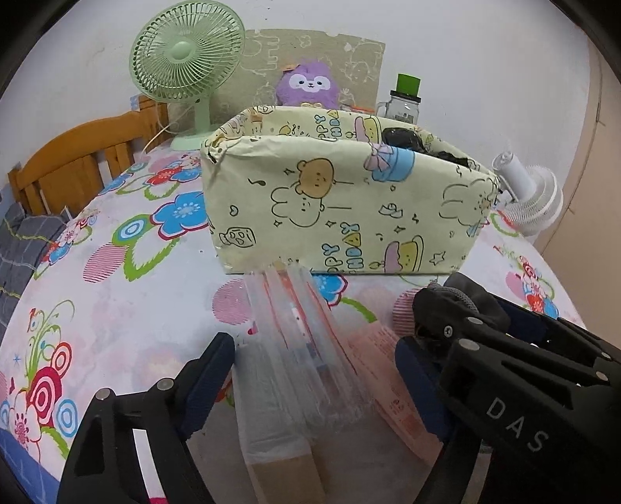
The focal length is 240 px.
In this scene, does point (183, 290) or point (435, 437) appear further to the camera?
point (183, 290)

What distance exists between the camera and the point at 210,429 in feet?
0.296

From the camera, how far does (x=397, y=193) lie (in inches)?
5.15

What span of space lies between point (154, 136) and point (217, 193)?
1.943ft

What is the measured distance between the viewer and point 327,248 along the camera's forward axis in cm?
15.7

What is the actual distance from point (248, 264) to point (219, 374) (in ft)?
0.284

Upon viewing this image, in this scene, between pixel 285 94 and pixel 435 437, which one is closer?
pixel 435 437

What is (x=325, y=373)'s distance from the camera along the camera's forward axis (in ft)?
0.333

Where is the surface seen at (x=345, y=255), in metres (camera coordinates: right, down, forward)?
(0.024, 0.002, 0.162)

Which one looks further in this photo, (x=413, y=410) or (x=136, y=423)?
(x=413, y=410)

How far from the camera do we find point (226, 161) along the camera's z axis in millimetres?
109

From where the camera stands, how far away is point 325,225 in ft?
0.477

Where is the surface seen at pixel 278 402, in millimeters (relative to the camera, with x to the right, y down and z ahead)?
(-17, 77, 105)

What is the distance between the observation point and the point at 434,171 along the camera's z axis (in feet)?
0.395

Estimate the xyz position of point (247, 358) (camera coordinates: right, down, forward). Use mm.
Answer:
(-36, 60, 125)

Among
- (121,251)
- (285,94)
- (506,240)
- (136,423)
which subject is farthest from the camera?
(285,94)

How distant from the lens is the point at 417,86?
1.324ft

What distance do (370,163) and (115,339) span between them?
196 mm

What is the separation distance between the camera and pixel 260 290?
0.447 feet

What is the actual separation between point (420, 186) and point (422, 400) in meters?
0.112

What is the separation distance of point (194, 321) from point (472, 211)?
203mm

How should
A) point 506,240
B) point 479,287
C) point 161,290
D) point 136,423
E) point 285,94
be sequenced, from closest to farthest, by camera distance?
point 136,423
point 479,287
point 161,290
point 506,240
point 285,94

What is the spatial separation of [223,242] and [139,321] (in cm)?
8.5
